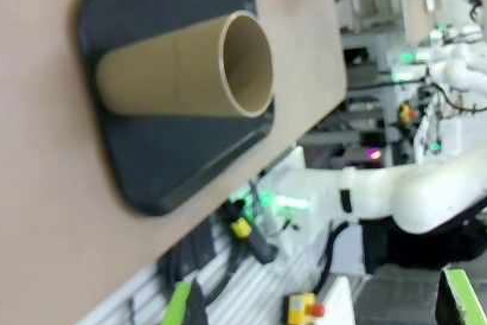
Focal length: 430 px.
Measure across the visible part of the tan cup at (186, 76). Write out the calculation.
Physical size ≈ 7.2 cm
Edges: (173, 32), (198, 115)
Size in the image = √((198 − 173)² + (115 − 32)²) = 87 px
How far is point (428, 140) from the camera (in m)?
2.533
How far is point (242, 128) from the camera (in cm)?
62.4
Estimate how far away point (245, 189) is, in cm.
89.1
